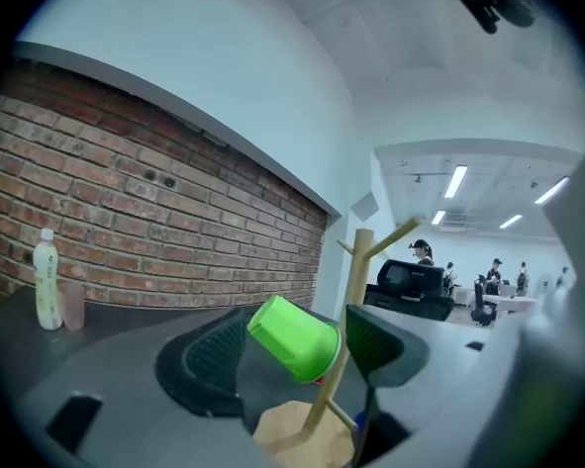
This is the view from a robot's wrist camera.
- Looking at this photo, what's the depth of the green cup at pixel (294, 337)? I need it in cm.
- I'd estimate 12.0 cm.
- what depth is pixel (262, 203) at
I need it in cm.
- Pixel (262, 203) sits about 74.2 cm away.
- Kindly provide the distance between the green cup at pixel (294, 337) and pixel (235, 342). I need it in cm.
- Around 6.8 cm.
- Which is nearer in depth, pixel (338, 101) or pixel (235, 342)?
- Pixel (235, 342) is closer to the camera.
- How far is pixel (307, 312) from me, looking through this camera? I need it in cm.
- Somewhere near 75.3 cm.
